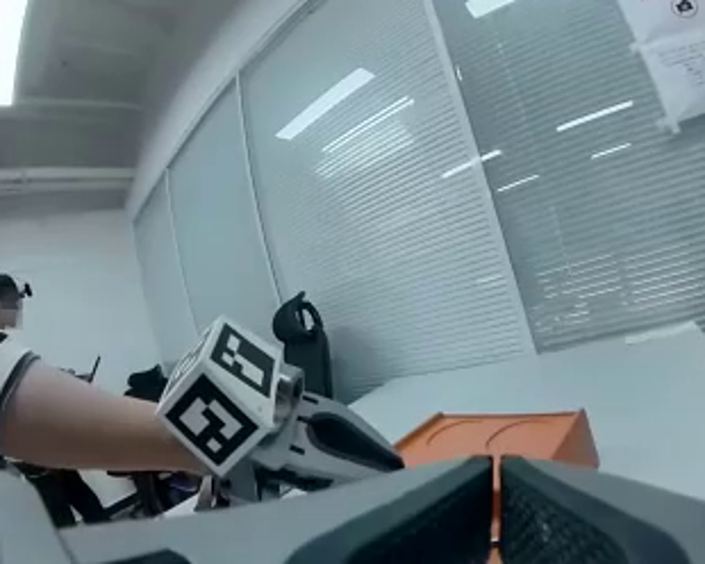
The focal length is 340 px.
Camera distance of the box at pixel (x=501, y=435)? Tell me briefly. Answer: Estimated at 0.374 m.
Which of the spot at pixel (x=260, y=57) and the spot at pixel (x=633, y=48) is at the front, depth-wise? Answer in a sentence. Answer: The spot at pixel (x=633, y=48) is in front.
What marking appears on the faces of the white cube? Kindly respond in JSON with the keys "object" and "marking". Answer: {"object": "white cube", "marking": "black and white square fiducial-style markers"}
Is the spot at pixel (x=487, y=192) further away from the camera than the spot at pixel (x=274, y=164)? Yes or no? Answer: No
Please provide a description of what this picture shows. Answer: The picture shows a tilted view of an indoor room in which a person's arm extends beside a gripper device bearing a marker cube, near an orange object on a white surface, with glass partitions and blinds behind.
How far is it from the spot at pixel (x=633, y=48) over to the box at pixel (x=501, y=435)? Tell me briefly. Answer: About 0.966 m apart.
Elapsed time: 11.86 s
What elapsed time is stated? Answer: 11.86 s
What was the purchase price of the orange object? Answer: The price cannot be determined from the photo.
